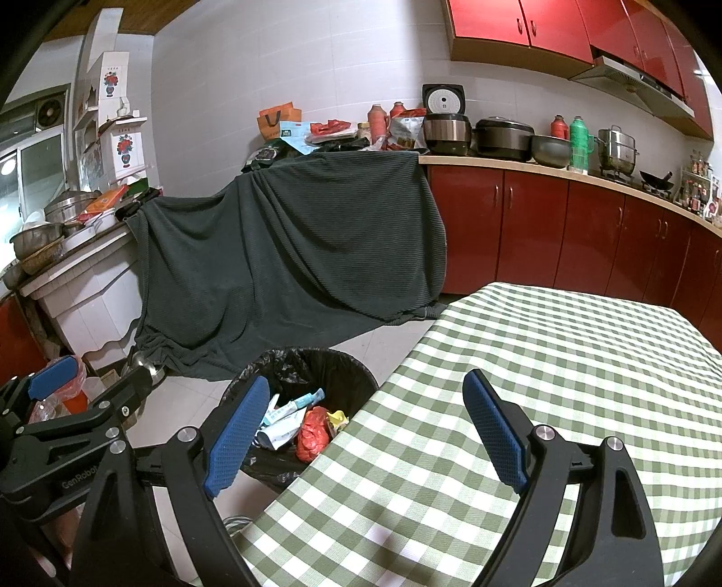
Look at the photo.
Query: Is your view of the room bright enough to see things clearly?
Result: Yes, it's well lit and mostly sharp.
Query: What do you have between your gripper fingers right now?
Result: Nothing, they're open and empty.
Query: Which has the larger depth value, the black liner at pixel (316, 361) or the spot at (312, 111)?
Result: spot at (312, 111)
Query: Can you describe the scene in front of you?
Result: I'm looking at a kitchen with dark red cabinets, a counter crowded with pots and cookers, and a large dark cloth draped below part of it. A table with a green and white checked cloth is in the foreground, next to a bin lined with a black bag that has some rubbish in it. On the left, bowls and pans are piled up near a window.
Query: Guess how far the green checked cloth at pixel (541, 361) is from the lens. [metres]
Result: 0.27
